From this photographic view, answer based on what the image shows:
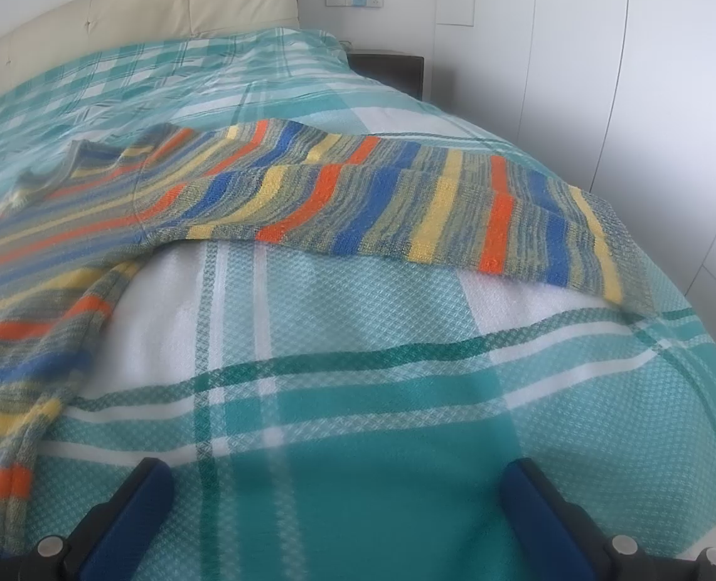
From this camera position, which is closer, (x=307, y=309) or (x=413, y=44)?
(x=307, y=309)

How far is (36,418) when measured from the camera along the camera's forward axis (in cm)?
8.9

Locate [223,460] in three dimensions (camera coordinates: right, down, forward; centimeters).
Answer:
(-3.5, 4.4, 9.0)

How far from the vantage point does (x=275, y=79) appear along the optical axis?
529 millimetres

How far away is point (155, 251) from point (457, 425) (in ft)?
0.489

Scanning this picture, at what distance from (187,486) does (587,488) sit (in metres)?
0.110

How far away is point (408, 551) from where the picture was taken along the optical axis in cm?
7.4

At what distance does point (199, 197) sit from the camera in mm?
187

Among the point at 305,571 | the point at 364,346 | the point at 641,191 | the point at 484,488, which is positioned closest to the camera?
the point at 305,571

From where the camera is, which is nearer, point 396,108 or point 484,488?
point 484,488

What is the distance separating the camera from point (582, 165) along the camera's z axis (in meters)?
0.893

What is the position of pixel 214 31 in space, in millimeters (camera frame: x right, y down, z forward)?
(-510, -1012, 1148)

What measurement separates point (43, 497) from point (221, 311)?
0.089 meters

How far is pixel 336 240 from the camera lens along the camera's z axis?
0.157 metres

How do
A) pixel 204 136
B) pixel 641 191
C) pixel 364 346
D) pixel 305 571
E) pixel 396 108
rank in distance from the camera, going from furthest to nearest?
pixel 641 191, pixel 396 108, pixel 204 136, pixel 364 346, pixel 305 571

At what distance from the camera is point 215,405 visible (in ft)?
0.331

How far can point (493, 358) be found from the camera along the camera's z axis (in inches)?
4.58

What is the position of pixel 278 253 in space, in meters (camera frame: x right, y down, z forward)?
(-0.032, -0.015, 0.154)

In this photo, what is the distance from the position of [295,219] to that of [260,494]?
0.385ft

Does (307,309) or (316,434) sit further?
(307,309)

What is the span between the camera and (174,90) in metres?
0.640

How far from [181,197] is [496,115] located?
4.492 feet

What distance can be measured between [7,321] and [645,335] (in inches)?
11.28
